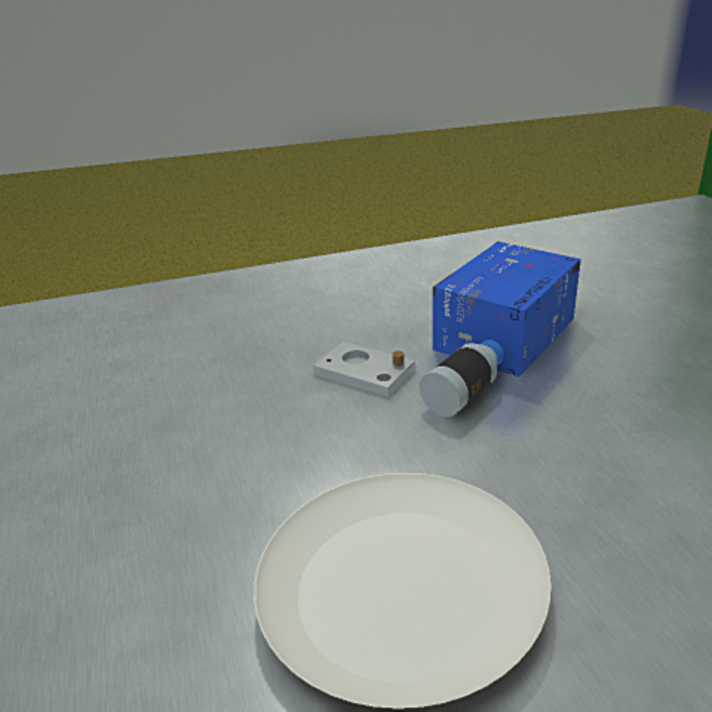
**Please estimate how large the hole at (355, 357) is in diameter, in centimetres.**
Roughly 3 centimetres

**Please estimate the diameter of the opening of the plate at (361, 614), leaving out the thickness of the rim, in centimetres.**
Roughly 21 centimetres

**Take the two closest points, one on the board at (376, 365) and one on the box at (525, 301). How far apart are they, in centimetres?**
Roughly 5 centimetres

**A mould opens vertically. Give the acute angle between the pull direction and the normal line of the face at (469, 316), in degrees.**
Roughly 90°

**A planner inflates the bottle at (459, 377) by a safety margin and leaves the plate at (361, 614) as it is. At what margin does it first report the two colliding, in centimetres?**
Roughly 11 centimetres

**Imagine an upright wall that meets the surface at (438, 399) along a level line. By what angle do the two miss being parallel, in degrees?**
Roughly 0°

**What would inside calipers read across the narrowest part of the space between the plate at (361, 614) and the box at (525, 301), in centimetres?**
Roughly 21 centimetres

